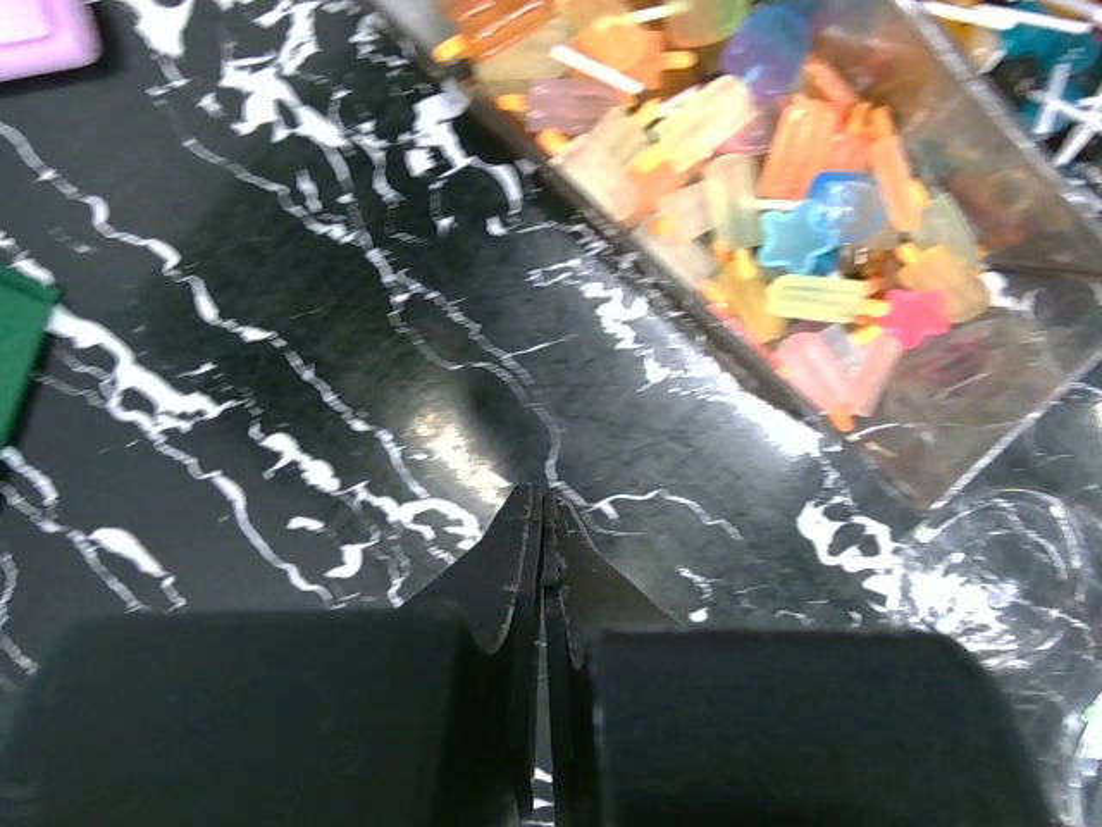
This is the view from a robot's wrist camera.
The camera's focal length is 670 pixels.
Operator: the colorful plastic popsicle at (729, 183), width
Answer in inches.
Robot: Roughly 0.6 in.
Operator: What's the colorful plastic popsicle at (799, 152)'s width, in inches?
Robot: Something like 0.7 in.
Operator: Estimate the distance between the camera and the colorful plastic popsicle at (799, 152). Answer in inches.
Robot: The camera is 7.6 in from the colorful plastic popsicle at (799, 152).
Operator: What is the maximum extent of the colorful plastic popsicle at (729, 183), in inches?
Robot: 1.1 in.
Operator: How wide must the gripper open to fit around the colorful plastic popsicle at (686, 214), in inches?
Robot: 0.5 in wide.
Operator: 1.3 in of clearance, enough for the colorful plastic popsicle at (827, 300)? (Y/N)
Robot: Y.
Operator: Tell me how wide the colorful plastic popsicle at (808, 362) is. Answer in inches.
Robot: 0.6 in wide.
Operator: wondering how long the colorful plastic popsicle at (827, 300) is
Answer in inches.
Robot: It's 1.4 in long.
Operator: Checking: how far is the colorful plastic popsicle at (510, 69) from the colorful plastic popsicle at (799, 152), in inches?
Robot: ~3.4 in
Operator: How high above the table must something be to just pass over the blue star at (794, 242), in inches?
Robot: Its top is 1.1 in up.
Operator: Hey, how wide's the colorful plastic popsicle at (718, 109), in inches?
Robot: Looks like 0.6 in.
